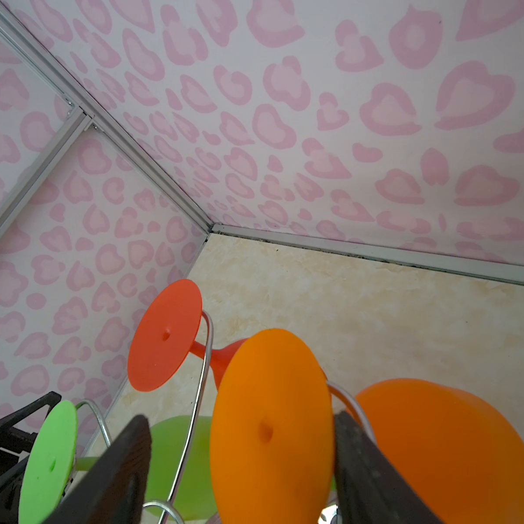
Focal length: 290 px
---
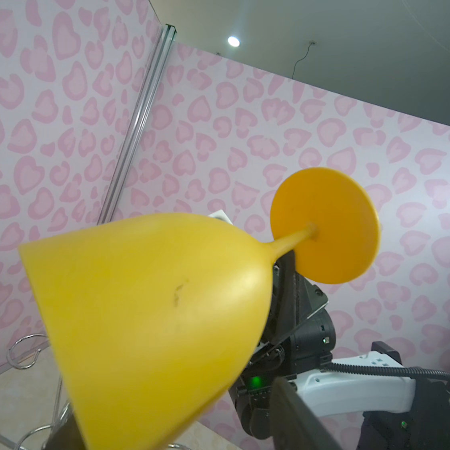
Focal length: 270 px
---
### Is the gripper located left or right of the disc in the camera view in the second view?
left

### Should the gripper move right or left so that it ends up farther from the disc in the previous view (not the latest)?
right

